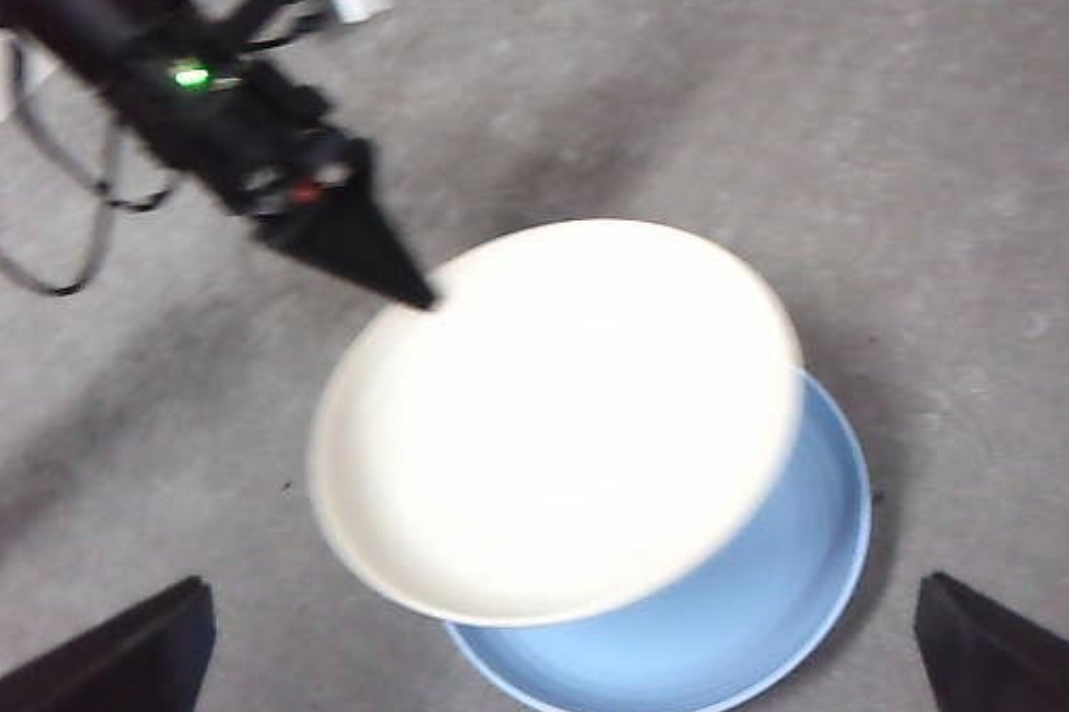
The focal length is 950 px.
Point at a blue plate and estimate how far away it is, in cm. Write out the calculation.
Pixel: (681, 655)
Endpoints: (533, 706), (867, 476)
Apparent span = √((867 − 533)² + (706 − 476)²) = 406 px
Actual span ≈ 16.7 cm
Distance from the camera = focal length × actual span ÷ apparent span = 950 × 16.7 ÷ 406 = 39.1 cm
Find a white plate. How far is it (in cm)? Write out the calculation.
Pixel: (544, 443)
Endpoints: (313, 504), (796, 343)
Apparent span = √((796 − 313)² + (504 − 343)²) = 509 px
Actual span ≈ 19.8 cm
Distance from the camera = focal length × actual span ÷ apparent span = 950 × 19.8 ÷ 509 = 37.0 cm
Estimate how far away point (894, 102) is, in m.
0.559
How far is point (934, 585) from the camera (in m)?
0.118
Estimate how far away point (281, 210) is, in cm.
36.2
